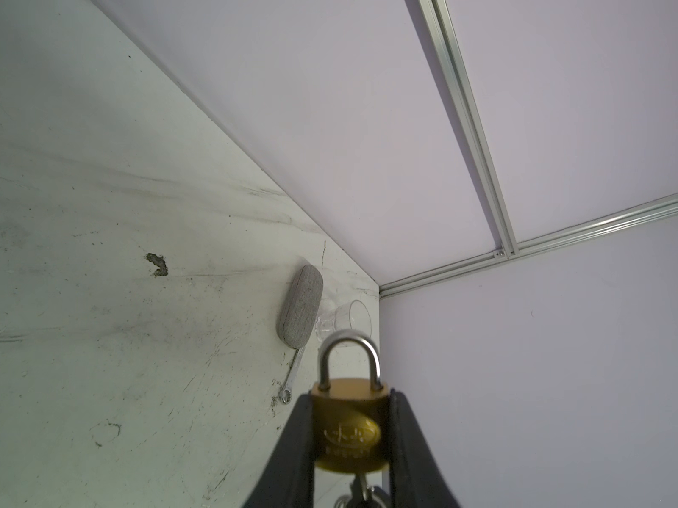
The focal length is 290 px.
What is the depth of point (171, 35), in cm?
43.5
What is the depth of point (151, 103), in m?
0.416
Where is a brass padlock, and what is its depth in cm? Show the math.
Location: (350, 401)
Opposite edges: (349, 473), (350, 329)
Size in the image = √((350 − 349)² + (473 − 329)²) = 144 px
Real size ≈ 4.0 cm
Distance = focal length × real size ÷ size in the image = 290 × 4.0 ÷ 144 = 8.1 cm
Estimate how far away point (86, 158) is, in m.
0.327
